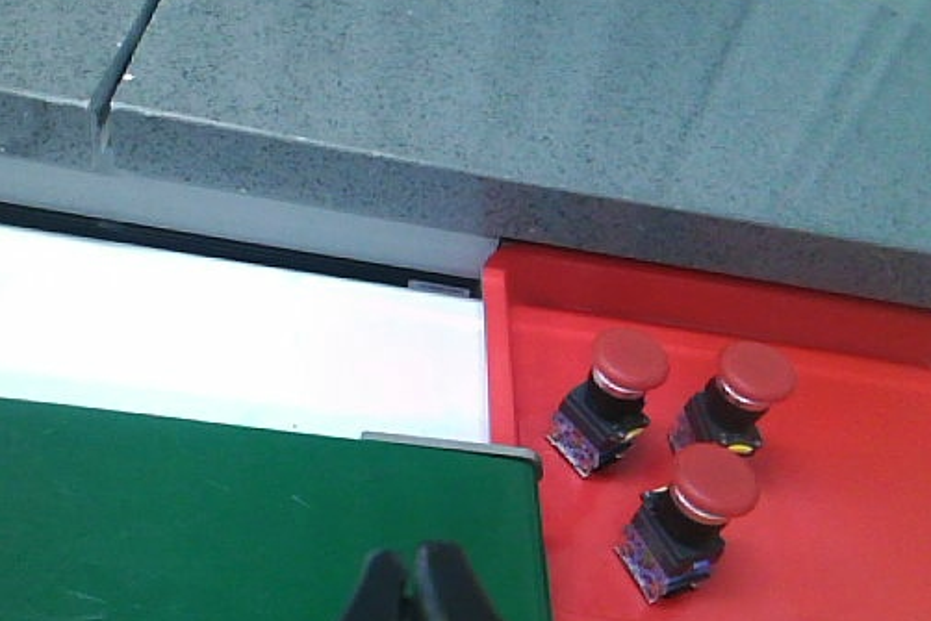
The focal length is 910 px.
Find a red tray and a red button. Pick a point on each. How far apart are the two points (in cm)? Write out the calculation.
Red tray: at (865, 568), depth ≈ 46.9 cm
Red button: at (629, 358), depth ≈ 43.1 cm
Offset across the image ≈ 16.7 cm
Depth offset = 46.9 - 43.1 = 3.8 cm
Straight-line distance = √(offset across the image² + depth offset²) = √(16.7² + 3.8²) = 17.1 cm
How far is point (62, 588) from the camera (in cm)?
31.5
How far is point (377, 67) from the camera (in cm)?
53.5
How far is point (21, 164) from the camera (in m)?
0.496
